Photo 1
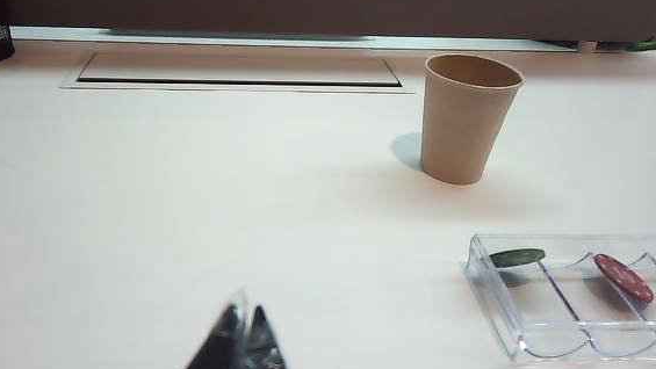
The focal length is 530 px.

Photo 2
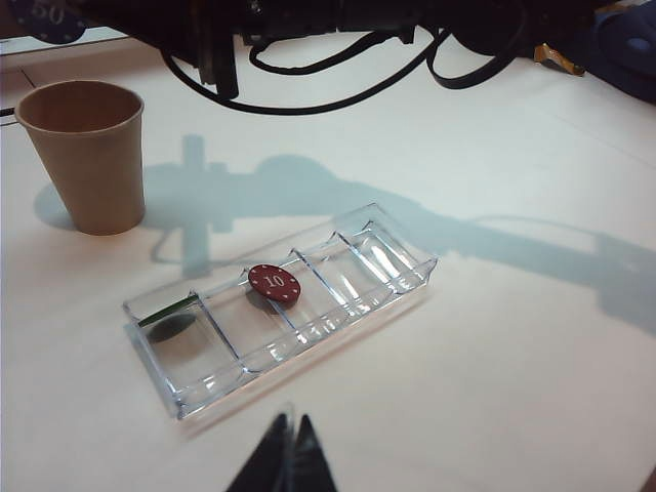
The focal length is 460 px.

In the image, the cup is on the left.
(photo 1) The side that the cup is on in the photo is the right.
